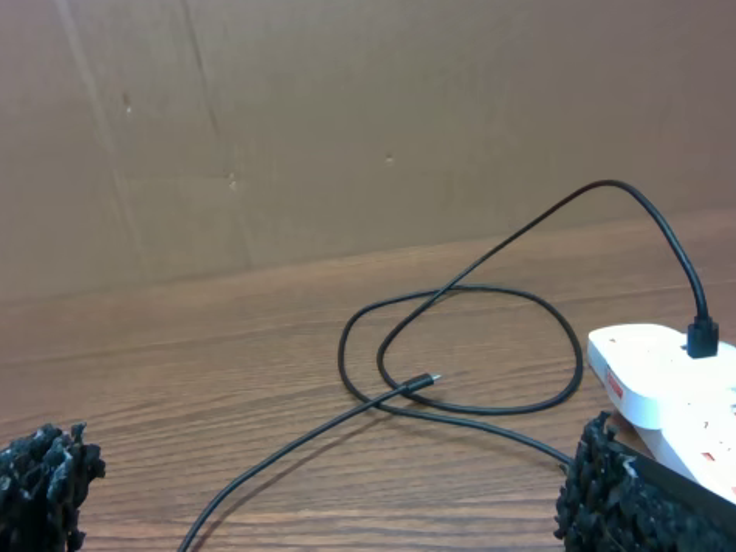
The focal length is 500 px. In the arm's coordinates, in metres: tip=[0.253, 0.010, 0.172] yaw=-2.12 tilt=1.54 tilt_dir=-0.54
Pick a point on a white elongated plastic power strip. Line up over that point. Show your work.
White elongated plastic power strip: at (711, 434)
Where the gripper would land: below the image
Error right in the image ~ 0.177 m
Error up in the image ~ 0.130 m
Image right, in the arm's axes = (cos(yaw), sin(yaw)) = (cos(-2.12), sin(-2.12)) = (-0.522, -0.853)
Image up, in the arm's axes = (-sin(yaw), cos(yaw)) = (0.853, -0.522)
Move = error right * image right + error up * image up = 0.177 * (-0.522, -0.853) + 0.130 * (0.853, -0.522) = (0.018, -0.219) m
Goal = tip + move = (0.253, 0.010) + (0.018, -0.219) = (0.271, -0.209) m
Length of the move = sqrt(0.018**2 + (-0.219)**2) = 0.220 m
Lined up before the move (within 0.02 m)? 0.220 >= 0.02, so no
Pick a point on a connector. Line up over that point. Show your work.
Connector: at (704, 329)
Where the gripper would land: below the image
Error right in the image ~ 0.184 m
Error up in the image ~ 0.159 m
Image right, in the arm's axes = (cos(yaw), sin(yaw)) = (cos(-2.12), sin(-2.12)) = (-0.522, -0.853)
Image up, in the arm's axes = (-sin(yaw), cos(yaw)) = (0.853, -0.522)
Move = error right * image right + error up * image up = 0.184 * (-0.522, -0.853) + 0.159 * (0.853, -0.522) = (0.040, -0.240) m
Goal = tip + move = (0.253, 0.010) + (0.040, -0.240) = (0.293, -0.230) m
Length of the move = sqrt(0.040**2 + (-0.240)**2) = 0.243 m
Lined up before the move (within 0.02 m)? 0.243 >= 0.02, so no
